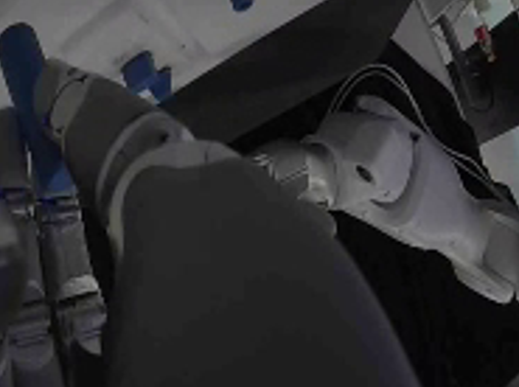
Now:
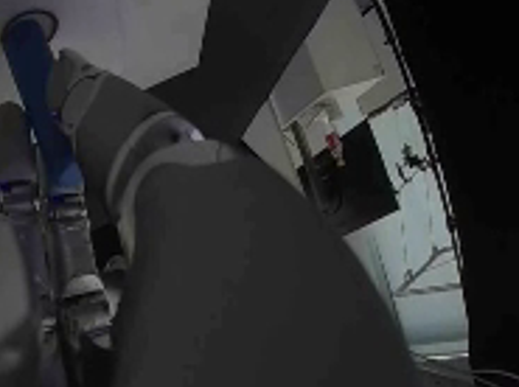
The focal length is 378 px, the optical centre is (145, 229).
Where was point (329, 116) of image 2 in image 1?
[477, 8]
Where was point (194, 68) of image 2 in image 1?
out of view
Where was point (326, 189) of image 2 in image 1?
[478, 86]
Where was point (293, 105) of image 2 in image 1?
out of view
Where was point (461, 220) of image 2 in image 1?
out of view
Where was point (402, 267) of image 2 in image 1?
out of view
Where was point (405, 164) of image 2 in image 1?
out of view
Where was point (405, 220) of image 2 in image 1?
out of view
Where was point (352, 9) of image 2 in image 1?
out of view
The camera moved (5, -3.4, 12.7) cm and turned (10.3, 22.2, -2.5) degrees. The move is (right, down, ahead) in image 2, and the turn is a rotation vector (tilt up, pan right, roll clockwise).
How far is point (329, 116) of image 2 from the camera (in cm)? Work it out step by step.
Match in image 1: (477, 8)
Lens distortion: too large to triangulate
Depth by eye ~ 155.0 cm
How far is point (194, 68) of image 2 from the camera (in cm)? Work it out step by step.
Match in image 1: out of view, so can't triangulate
Depth by eye ~ 23.9 cm
